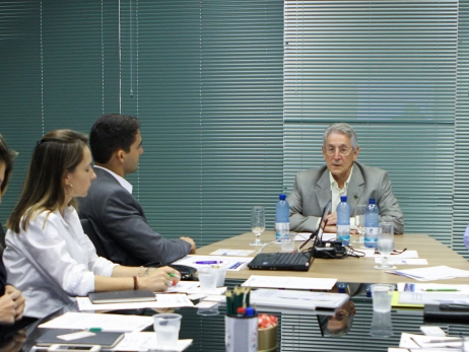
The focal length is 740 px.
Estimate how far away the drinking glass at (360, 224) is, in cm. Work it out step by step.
Edges: (360, 204), (359, 243)
True size ≈ 23.8 cm
Size in pixels = √((360 − 359)² + (243 − 204)²) = 39 px
Depth = focal length × true size / size in pixels = 740 × 23.8 / 39 = 451.6 cm
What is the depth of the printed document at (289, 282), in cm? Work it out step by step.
Edges: (245, 281), (335, 284)
True size ≈ 32.9 cm
Size in pixels = √((335 − 245)² + (284 − 281)²) = 90 px
Depth = focal length × true size / size in pixels = 740 × 32.9 / 90 = 270.5 cm
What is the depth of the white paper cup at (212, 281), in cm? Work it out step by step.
Edges: (198, 276), (225, 276)
True size ≈ 9.4 cm
Size in pixels = 225 − 198 = 27 px
Depth = focal length × true size / size in pixels = 740 × 9.4 / 27 = 257.6 cm
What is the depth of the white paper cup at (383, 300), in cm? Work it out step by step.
Edges: (381, 284), (382, 313)
True size ≈ 8.5 cm
Size in pixels = √((382 − 381)² + (313 − 284)²) = 29 px
Depth = focal length × true size / size in pixels = 740 × 8.5 / 29 = 216.9 cm
